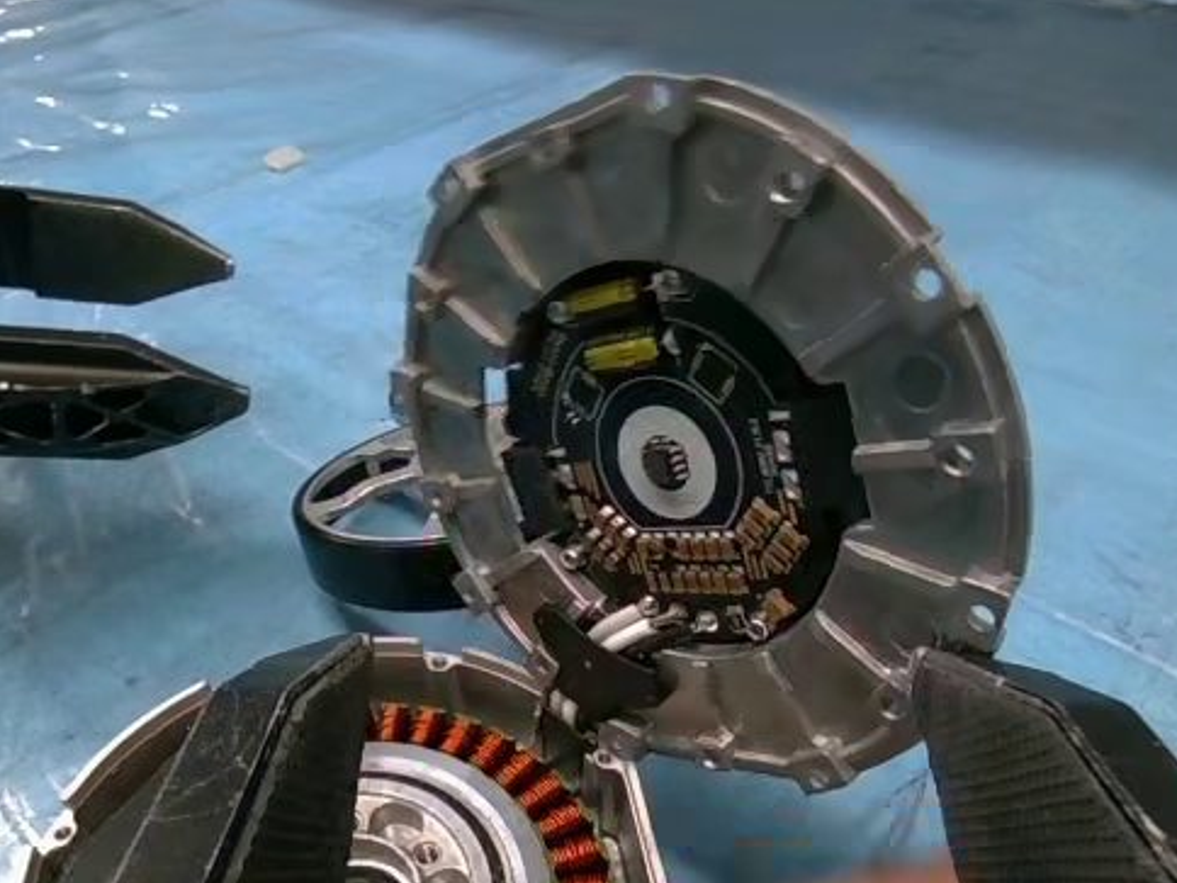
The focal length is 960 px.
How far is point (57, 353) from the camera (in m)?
0.192
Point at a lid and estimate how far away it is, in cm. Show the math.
Location: (704, 390)
Edges: (563, 110), (872, 765)
Span in pixels = sqrt((872 - 563)^2 + (765 - 110)^2) = 724 px
Physical span: about 8.3 cm
Depth = focal length * physical span / span in pixels = 960 * 8.3 / 724 = 11.0 cm
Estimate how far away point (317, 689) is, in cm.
8.6
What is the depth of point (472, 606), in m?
0.153
